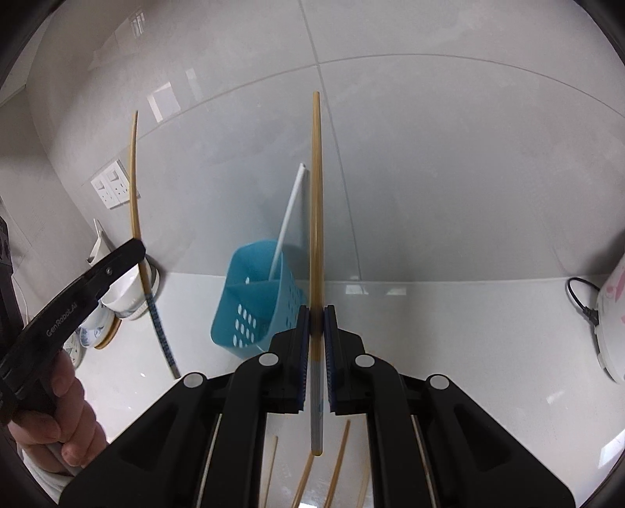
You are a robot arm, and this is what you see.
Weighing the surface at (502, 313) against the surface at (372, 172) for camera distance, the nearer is the surface at (372, 172).
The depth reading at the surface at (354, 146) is 0.233 m.
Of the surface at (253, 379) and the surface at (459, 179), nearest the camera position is the surface at (253, 379).
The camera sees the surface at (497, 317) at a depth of 0.290 m.
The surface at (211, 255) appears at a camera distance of 0.441 m.
